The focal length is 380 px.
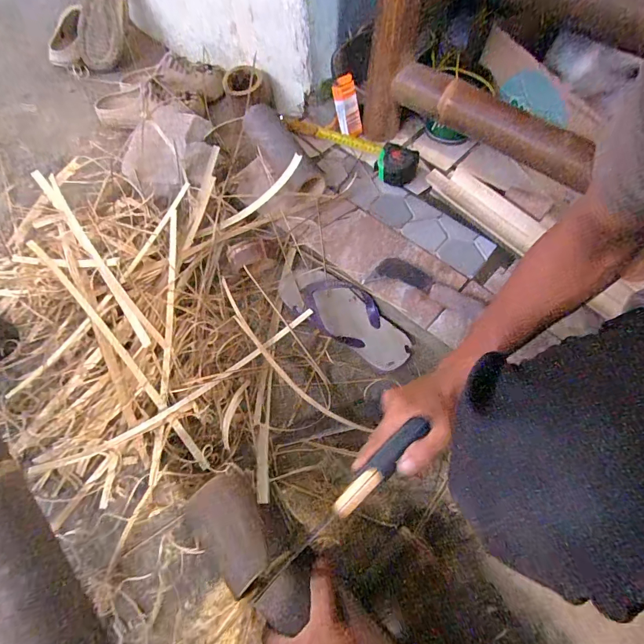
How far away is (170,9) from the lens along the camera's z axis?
32.15 inches

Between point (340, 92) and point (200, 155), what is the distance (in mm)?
303

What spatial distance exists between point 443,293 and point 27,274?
70.4cm

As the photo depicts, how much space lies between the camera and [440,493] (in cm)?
54.8

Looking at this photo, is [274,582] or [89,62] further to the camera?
[89,62]

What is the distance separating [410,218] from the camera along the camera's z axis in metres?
0.723

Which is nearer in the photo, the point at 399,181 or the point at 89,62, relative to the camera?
the point at 399,181

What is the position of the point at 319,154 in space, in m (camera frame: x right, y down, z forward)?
(-0.004, -0.348, 0.791)

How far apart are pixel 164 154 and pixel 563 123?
0.715 metres

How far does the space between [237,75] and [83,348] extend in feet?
2.009

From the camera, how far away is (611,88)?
0.690 m

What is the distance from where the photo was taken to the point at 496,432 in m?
0.421

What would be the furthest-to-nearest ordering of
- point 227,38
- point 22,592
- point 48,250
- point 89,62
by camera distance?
point 89,62 → point 227,38 → point 48,250 → point 22,592

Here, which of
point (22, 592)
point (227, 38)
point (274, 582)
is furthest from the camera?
point (227, 38)

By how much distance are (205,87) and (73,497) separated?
34.44 inches

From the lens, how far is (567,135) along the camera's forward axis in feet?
1.987

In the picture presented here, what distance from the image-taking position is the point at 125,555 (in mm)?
512

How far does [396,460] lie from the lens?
1.324ft

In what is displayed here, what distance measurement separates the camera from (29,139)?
2.866 feet

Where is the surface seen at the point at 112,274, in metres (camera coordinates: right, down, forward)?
(-0.347, -0.079, 0.627)

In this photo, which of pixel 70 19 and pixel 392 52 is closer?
pixel 392 52

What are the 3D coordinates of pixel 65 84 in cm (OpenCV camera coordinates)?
(-65.5, -60.6, 96.8)

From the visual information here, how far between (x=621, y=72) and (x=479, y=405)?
2.271 ft
